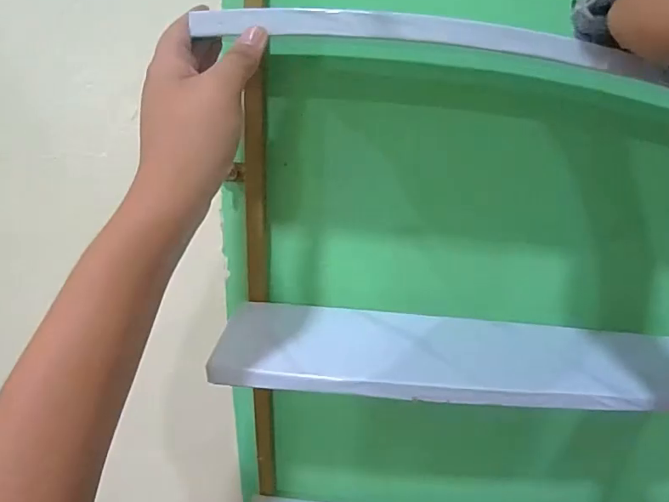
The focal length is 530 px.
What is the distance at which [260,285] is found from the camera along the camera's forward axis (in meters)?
0.453

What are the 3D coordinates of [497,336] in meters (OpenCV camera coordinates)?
(0.133, 0.067, 0.408)

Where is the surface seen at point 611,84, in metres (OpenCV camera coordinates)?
(0.234, -0.149, 0.387)

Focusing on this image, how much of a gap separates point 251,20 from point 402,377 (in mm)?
254

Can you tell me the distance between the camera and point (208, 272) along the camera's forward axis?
21.26 inches

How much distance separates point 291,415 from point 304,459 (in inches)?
1.95

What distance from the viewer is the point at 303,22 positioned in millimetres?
286

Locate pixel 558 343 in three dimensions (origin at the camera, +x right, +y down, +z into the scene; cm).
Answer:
(18.7, 7.2, 40.2)

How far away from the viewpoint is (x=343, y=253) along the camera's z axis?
45.0 cm

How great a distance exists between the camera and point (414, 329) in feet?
1.344

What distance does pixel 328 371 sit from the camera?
355mm

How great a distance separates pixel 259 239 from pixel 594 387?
0.960ft

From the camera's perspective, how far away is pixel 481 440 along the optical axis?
1.649 feet

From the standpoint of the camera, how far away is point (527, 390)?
0.346m

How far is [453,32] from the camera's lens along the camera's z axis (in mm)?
280
